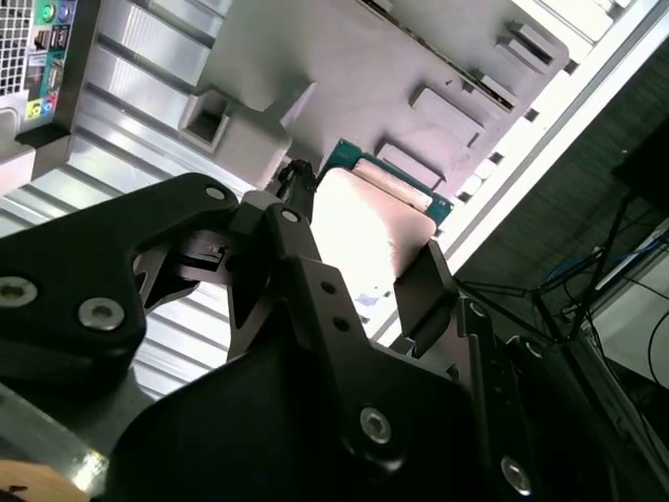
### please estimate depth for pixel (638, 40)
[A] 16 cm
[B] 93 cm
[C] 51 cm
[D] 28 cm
D

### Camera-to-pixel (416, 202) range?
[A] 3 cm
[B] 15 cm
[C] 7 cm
B

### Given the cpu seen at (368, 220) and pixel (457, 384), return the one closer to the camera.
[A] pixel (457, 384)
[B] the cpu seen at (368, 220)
A

